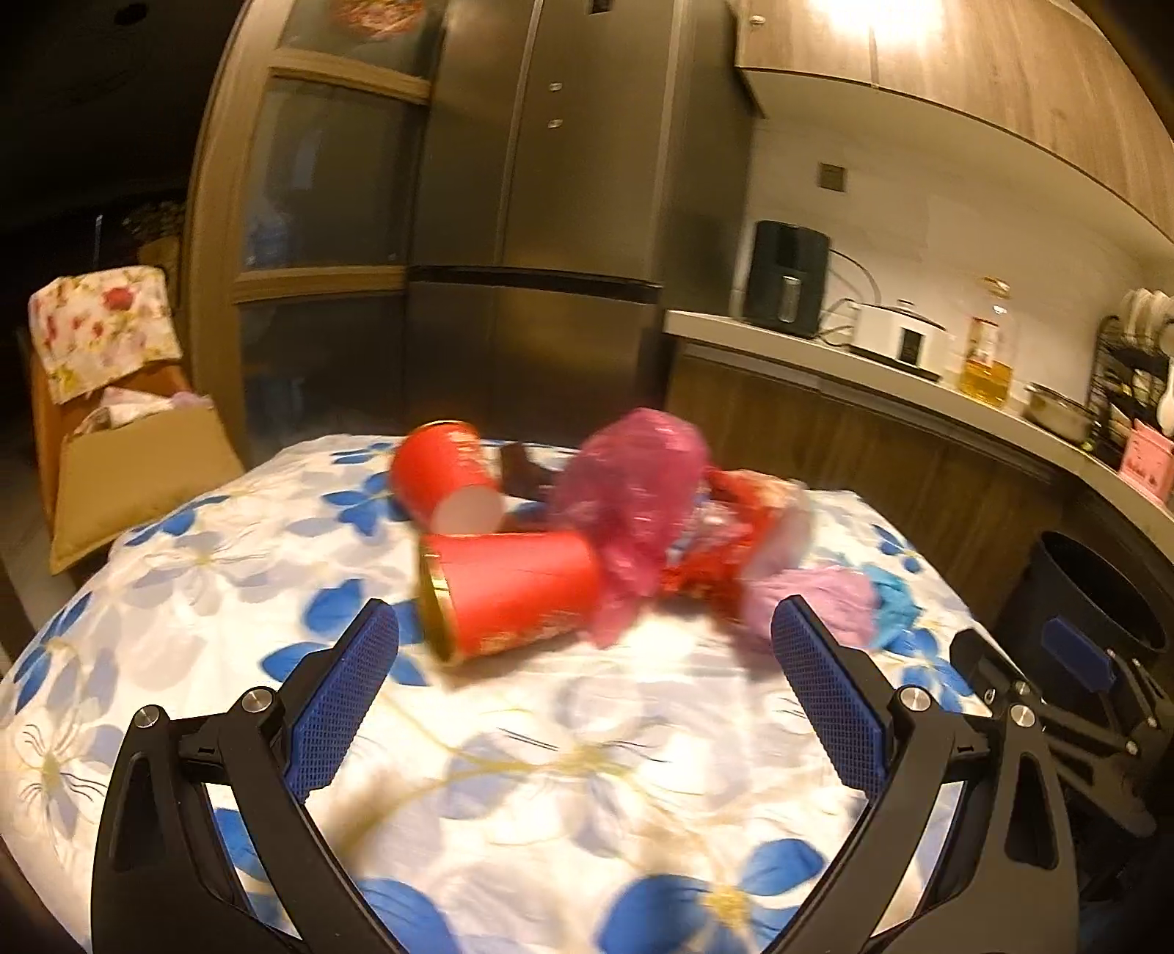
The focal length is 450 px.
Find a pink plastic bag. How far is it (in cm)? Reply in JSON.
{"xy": [625, 492], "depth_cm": 23.6}
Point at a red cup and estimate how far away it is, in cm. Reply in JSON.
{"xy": [442, 481], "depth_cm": 28.3}
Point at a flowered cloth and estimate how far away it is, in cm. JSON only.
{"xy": [646, 796], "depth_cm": 15.3}
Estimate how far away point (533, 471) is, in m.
0.310
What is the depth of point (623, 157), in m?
0.711
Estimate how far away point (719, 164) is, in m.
0.905
